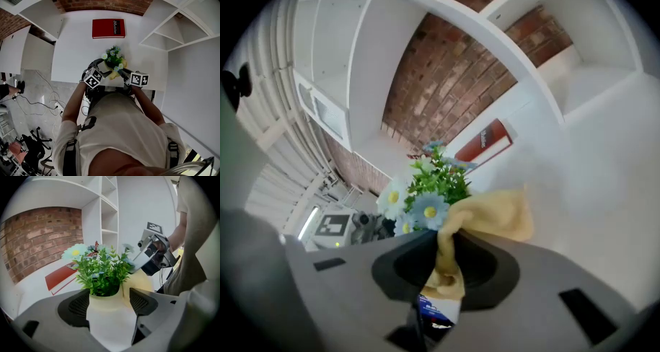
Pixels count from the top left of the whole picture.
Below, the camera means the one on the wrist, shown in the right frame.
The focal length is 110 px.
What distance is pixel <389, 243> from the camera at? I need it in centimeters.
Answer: approximately 6.5 cm
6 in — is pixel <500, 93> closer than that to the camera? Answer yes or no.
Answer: no
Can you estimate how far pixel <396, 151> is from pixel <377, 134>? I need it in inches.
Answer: approximately 7.0 in
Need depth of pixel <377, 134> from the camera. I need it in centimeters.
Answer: approximately 66.6 cm
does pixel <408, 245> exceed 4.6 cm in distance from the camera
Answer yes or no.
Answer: yes
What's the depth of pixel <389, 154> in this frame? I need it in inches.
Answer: approximately 26.3 in
